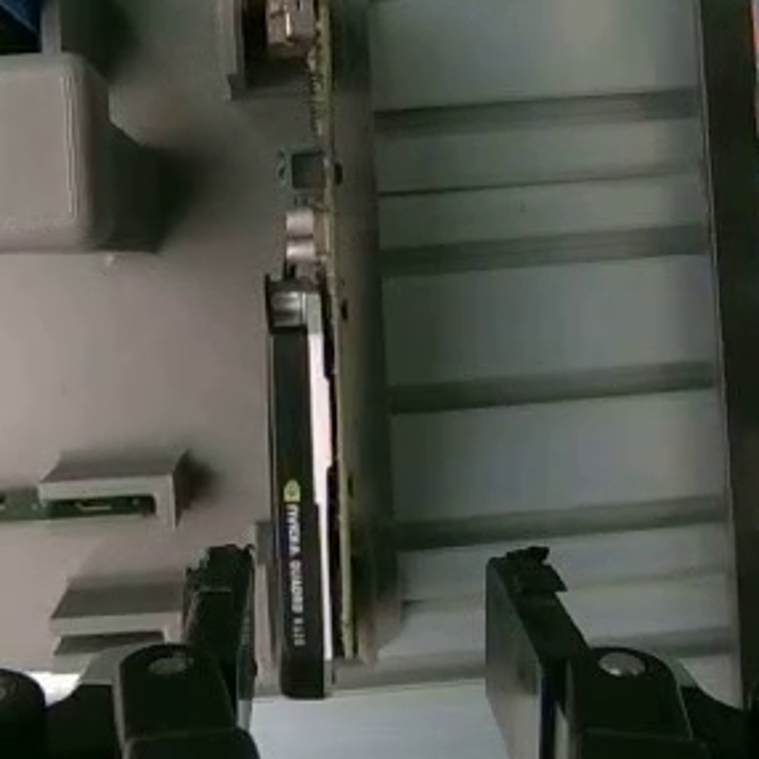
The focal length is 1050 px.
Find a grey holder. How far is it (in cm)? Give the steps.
Location: (17, 160)
Endpoints: (27, 57), (35, 251)
Size in pixels = √((35 − 27)² + (251 − 57)²) = 194 px
Actual size ≈ 2.9 cm
Depth = focal length × actual size ÷ size in pixels = 1050 × 2.9 ÷ 194 = 15.7 cm
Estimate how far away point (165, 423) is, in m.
0.30
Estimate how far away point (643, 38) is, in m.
0.30
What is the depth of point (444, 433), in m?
0.30
